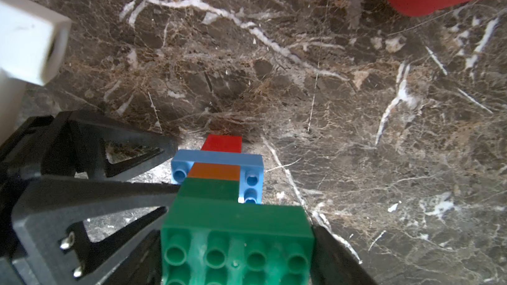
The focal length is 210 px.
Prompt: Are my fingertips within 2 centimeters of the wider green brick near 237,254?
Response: Yep

